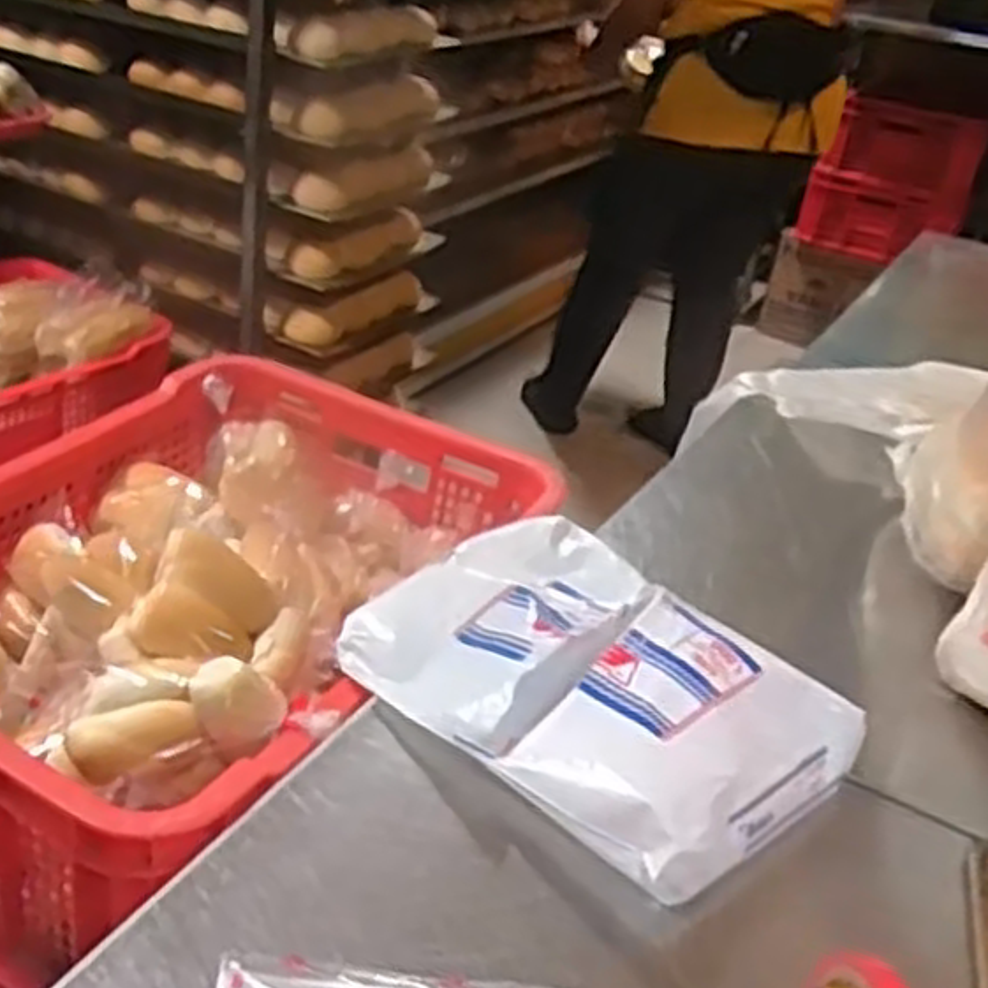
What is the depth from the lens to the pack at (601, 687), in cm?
69.5
